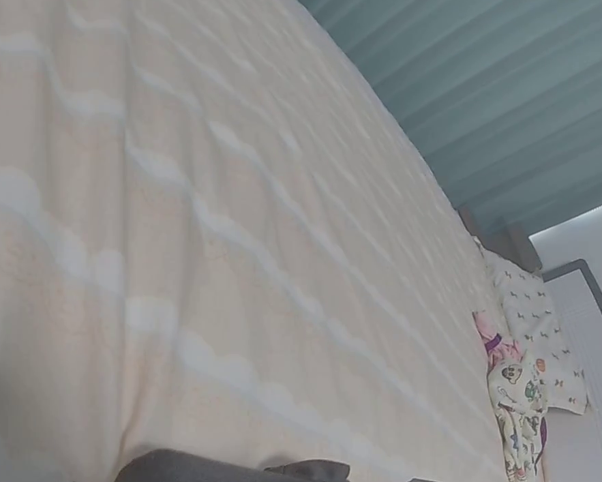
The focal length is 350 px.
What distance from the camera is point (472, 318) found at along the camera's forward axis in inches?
29.57

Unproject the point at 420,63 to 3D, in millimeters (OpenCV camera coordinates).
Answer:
(495, -730, 1409)

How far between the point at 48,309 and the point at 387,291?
31.8 centimetres

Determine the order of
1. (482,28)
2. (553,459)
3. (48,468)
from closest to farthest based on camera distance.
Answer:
(48,468) < (553,459) < (482,28)

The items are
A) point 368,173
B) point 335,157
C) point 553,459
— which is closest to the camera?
point 335,157

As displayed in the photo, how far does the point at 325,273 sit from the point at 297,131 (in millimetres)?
165

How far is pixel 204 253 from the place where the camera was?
0.557 ft

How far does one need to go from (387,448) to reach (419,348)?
160 millimetres

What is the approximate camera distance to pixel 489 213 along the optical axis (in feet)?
6.129

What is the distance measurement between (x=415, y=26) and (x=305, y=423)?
154.7 centimetres

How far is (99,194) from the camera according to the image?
13.3 cm

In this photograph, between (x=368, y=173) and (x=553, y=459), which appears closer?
(x=368, y=173)

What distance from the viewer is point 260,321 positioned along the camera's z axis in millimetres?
181

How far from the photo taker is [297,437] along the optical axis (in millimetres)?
163

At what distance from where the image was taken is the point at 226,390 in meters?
0.141

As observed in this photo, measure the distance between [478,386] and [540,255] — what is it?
1487mm

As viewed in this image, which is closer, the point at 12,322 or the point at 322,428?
the point at 12,322

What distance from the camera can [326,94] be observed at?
0.555 metres

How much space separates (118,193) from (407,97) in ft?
5.201

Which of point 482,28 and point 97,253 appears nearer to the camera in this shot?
point 97,253

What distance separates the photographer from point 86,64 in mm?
163

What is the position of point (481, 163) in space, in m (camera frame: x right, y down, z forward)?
(0.869, -0.393, 1.671)

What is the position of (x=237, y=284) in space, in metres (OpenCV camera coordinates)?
(-0.032, 0.022, 0.179)
